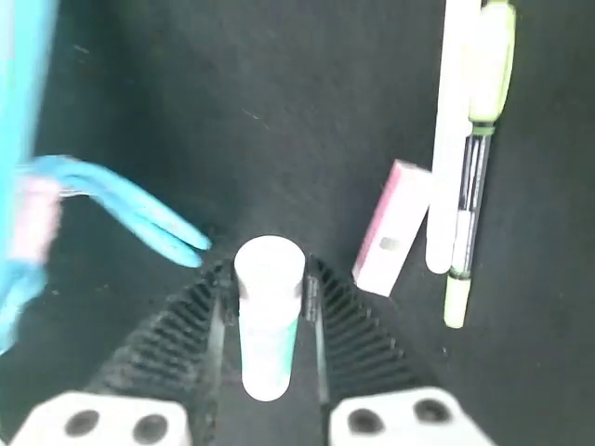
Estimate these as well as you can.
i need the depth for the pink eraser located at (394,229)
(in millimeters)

187 millimeters

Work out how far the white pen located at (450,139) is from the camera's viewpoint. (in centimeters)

17.9 centimeters

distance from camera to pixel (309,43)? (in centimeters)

17.5 centimeters

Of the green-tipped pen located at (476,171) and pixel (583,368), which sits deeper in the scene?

pixel (583,368)

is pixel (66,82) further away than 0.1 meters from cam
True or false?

true

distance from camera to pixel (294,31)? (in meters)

0.173 meters

